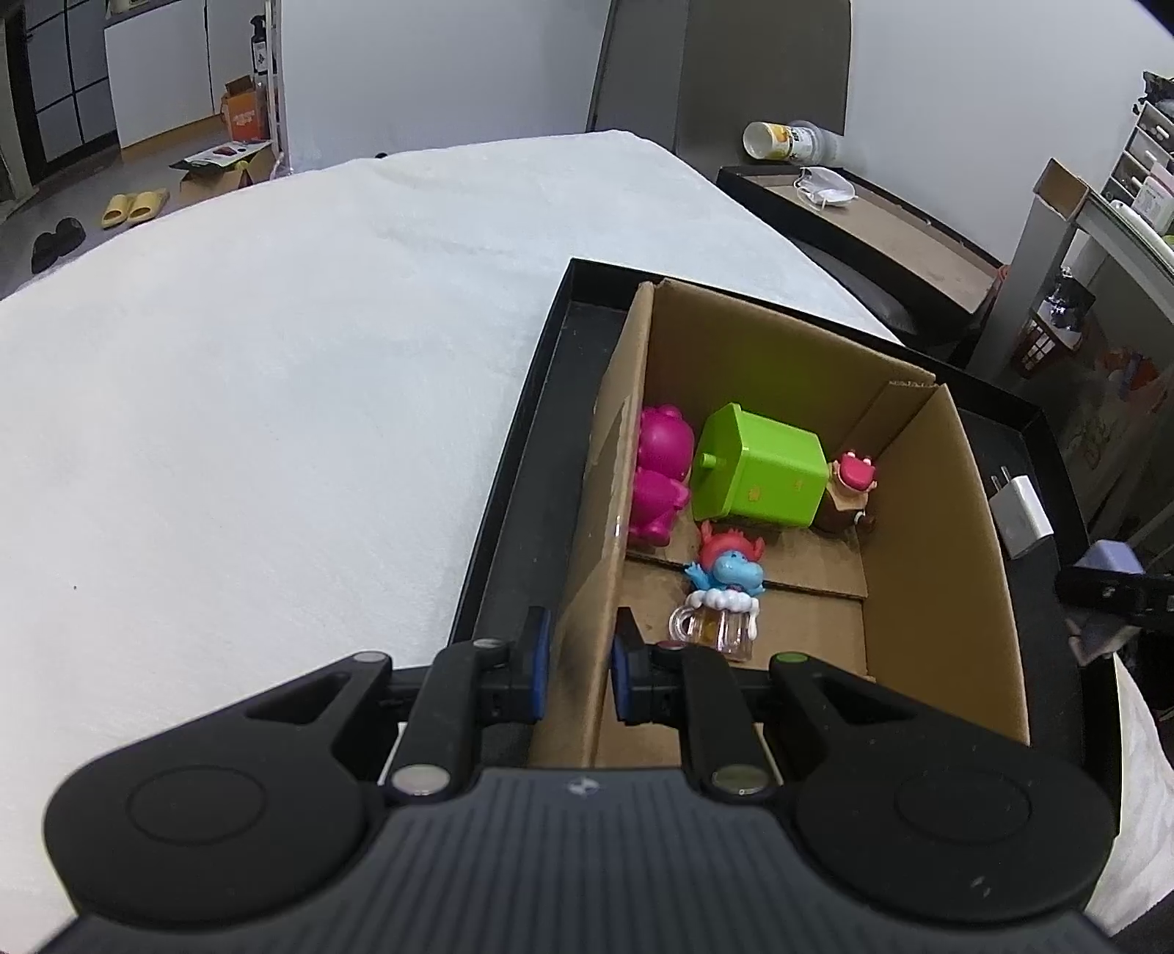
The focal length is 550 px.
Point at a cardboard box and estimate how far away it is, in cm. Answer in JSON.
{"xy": [910, 604], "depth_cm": 21.9}
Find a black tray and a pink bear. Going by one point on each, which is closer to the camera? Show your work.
Black tray: pixel (527, 525), depth ≈ 26.0 cm
Pink bear: pixel (666, 439), depth ≈ 23.7 cm
Comparison: 23.7 < 26.0
Closer: pink bear
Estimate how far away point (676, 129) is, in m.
0.671
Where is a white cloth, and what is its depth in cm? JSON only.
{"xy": [258, 402], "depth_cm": 28.5}
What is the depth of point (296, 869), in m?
0.041
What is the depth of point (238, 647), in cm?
20.4
